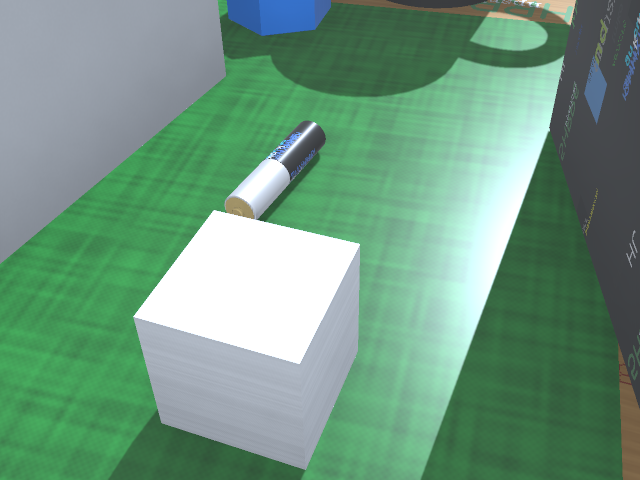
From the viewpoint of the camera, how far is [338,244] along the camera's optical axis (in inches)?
6.34

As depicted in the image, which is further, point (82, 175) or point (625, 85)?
point (82, 175)

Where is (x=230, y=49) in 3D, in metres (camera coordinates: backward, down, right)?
(-0.301, -0.075, -0.035)

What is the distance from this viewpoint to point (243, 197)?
213 mm

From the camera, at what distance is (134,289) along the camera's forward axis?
201 millimetres

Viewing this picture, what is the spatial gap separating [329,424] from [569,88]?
129mm

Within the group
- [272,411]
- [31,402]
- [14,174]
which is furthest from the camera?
[14,174]

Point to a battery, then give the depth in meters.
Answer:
(276, 171), 0.223 meters

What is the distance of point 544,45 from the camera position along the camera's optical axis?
0.980ft

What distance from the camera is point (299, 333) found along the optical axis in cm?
14.2

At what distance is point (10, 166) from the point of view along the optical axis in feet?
0.665

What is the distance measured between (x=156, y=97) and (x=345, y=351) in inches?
4.85

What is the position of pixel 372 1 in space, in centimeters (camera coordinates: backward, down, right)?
(-33.3, -10.4, 2.3)

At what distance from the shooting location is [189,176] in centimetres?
23.8

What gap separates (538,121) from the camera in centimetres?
25.8

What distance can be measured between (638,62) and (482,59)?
0.122 meters

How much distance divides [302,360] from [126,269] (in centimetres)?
8.6

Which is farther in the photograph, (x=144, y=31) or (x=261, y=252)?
(x=144, y=31)
